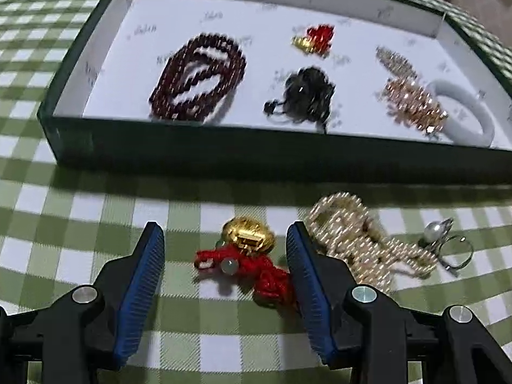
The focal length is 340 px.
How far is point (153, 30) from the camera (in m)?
0.237
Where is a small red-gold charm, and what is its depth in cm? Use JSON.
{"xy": [317, 39], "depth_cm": 23.9}
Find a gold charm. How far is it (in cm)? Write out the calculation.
Location: (245, 232)
Endpoints: (229, 221), (270, 249)
Size in the image = √((270 - 229)² + (249 - 221)²) = 50 px
Real size ≈ 2.1 cm
Depth = focal length · real size / size in the image = 340 · 2.1 / 50 = 14.3 cm
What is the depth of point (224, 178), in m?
0.155
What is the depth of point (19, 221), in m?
0.126
